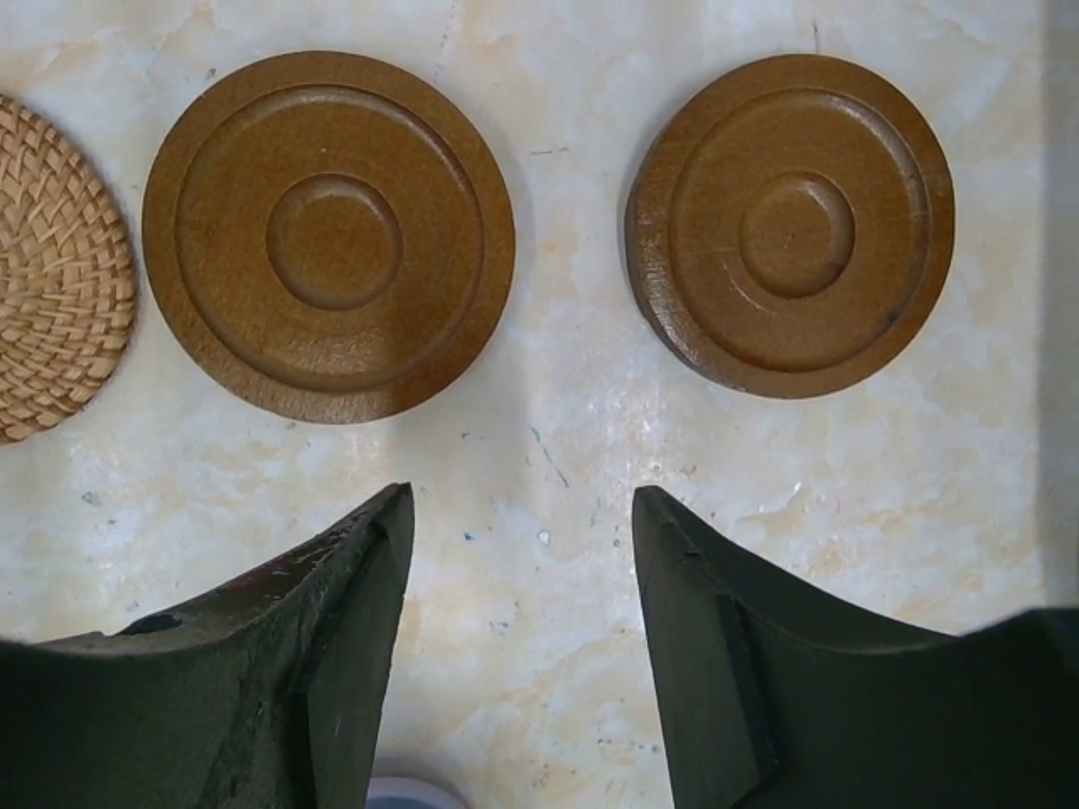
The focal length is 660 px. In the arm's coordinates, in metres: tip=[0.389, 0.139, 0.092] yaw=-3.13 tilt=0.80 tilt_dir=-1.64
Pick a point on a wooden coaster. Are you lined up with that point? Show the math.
Wooden coaster: pixel (793, 211)
Going straight down, the gripper lands at: (507, 451)
Error right in the picture ≈ 0.094 m
Error up in the picture ≈ 0.081 m
Picture right, in the arm's axes = (cos(yaw), sin(yaw)) = (cos(-3.13), sin(-3.13)) = (-1.000, -0.012)
Picture up, in the arm's axes = (-sin(yaw), cos(yaw)) = (0.012, -1.000)
Move = error right × picture right + error up × picture up = 0.094 × (-1.000, -0.012) + 0.081 × (0.012, -1.000) = (-0.093, -0.082) m
Goal = tip + move = (0.389, 0.139) + (-0.093, -0.082) = (0.296, 0.057) m
Length of the move = √((-0.093)² + (-0.082)²) = 0.124 m
Lined up (within 0.02 m)? 0.124 ≥ 0.02, so no
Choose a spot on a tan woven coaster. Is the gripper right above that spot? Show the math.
Tan woven coaster: pixel (64, 260)
Going straight down, the gripper lands at: (507, 451)
Error right in the picture ≈ -0.132 m
Error up in the picture ≈ 0.060 m
Picture right, in the arm's axes = (cos(yaw), sin(yaw)) = (cos(-3.13), sin(-3.13)) = (-1.000, -0.012)
Picture up, in the arm's axes = (-sin(yaw), cos(yaw)) = (0.012, -1.000)
Move = error right × picture right + error up × picture up = -0.132 × (-1.000, -0.012) + 0.060 × (0.012, -1.000) = (0.133, -0.058) m
Goal = tip + move = (0.389, 0.139) + (0.133, -0.058) = (0.522, 0.081) m
Length of the move = √(0.133² + (-0.058)²) = 0.145 m
Lined up (within 0.02 m)? 0.145 ≥ 0.02, so no
